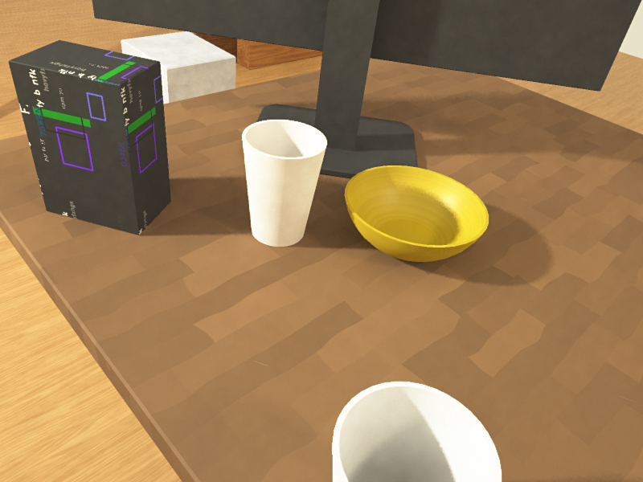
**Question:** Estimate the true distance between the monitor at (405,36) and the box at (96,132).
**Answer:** 36.2 centimeters

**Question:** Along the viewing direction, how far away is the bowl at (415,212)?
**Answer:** 57.5 centimeters

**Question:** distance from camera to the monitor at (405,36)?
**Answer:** 60.4 centimeters

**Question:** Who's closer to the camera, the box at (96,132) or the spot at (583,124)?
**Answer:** the box at (96,132)

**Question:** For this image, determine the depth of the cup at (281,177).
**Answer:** 45.5 centimeters

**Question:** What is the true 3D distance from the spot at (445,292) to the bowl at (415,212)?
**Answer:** 12.0 centimeters

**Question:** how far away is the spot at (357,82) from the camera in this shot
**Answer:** 61.5 centimeters

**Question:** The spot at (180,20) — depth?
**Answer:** 61.7 centimeters

